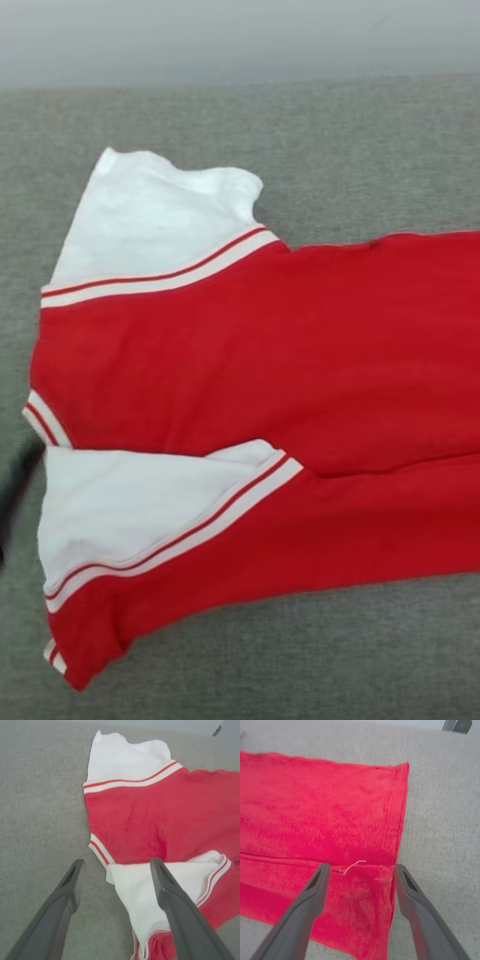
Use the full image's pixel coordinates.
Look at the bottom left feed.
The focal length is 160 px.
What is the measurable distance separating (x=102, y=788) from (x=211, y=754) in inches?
10.57

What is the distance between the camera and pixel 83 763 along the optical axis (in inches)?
9.49

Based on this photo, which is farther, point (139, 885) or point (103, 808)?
point (103, 808)

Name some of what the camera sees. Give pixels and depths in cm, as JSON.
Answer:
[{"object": "garment", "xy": [174, 813], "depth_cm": 23.2}]

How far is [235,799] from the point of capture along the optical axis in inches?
10.89

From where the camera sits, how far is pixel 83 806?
212 mm

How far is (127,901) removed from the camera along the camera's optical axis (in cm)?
15.8

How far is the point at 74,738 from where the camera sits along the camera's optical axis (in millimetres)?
262

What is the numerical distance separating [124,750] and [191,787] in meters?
0.126

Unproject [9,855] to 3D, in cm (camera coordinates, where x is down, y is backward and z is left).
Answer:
(1.7, -17.6, 12.0)

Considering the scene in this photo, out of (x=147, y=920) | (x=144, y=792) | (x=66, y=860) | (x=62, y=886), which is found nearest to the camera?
(x=62, y=886)

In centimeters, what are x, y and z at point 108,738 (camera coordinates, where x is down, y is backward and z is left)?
(-17.0, -26.4, 2.0)

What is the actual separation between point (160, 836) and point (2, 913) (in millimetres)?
194

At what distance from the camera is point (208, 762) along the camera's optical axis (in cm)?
31.3

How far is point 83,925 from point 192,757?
33.8cm

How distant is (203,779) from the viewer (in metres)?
0.273

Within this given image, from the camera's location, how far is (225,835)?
0.816ft

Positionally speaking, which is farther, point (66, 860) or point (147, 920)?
point (66, 860)
